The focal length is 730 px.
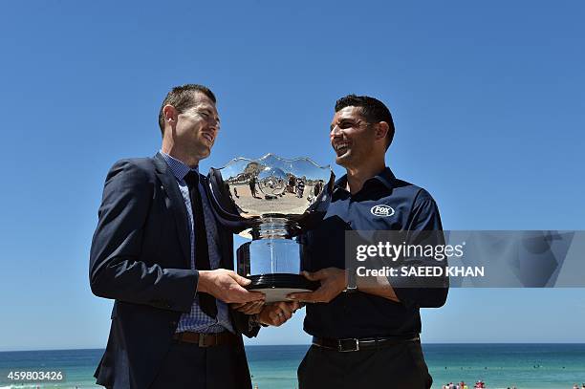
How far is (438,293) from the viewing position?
3.72 m

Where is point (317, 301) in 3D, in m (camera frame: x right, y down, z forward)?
(0.12, 0.52, 3.55)

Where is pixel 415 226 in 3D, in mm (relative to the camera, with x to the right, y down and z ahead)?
(655, 173, 3906)

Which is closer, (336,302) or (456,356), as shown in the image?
(336,302)

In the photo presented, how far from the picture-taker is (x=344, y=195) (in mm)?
4305

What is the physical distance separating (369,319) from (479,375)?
51267mm

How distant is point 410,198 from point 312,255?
0.63 m

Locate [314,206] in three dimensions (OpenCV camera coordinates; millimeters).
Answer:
(113, 63, 3691)

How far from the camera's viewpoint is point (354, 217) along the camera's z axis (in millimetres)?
4086

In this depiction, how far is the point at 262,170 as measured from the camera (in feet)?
11.7

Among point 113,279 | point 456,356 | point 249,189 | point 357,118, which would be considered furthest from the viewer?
point 456,356

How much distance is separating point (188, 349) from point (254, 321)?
53 centimetres

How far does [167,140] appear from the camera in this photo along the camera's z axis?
12.0 feet

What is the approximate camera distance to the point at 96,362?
67.3 metres

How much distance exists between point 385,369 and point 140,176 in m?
1.59

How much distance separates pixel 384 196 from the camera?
414 centimetres

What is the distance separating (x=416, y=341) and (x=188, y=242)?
4.55 feet

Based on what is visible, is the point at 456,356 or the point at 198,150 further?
the point at 456,356

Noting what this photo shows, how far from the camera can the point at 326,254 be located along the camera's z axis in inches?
157

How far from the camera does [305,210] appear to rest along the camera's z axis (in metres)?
3.66

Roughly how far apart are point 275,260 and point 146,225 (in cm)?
60

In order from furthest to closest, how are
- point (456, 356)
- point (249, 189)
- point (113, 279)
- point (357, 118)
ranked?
point (456, 356)
point (357, 118)
point (249, 189)
point (113, 279)

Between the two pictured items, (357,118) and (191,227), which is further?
(357,118)
